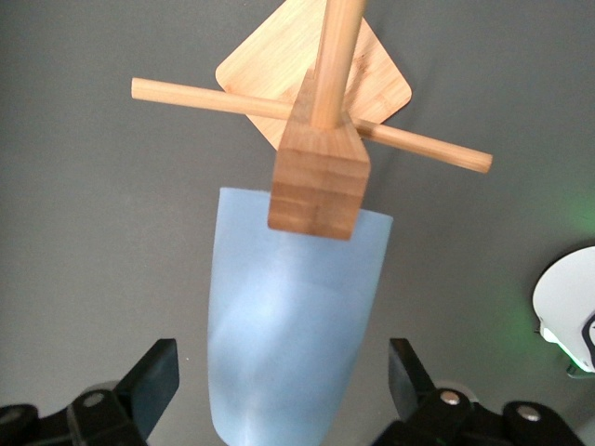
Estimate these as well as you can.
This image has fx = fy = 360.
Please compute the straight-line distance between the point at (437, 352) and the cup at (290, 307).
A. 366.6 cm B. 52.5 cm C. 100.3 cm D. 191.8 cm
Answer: B
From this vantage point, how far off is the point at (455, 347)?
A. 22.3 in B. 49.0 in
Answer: A
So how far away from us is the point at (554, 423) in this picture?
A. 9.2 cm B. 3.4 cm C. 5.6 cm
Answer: A
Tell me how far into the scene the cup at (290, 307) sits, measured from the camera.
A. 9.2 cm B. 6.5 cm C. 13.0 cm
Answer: C
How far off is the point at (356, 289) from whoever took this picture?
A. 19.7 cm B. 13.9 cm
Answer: B
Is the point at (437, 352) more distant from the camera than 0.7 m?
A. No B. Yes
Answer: A
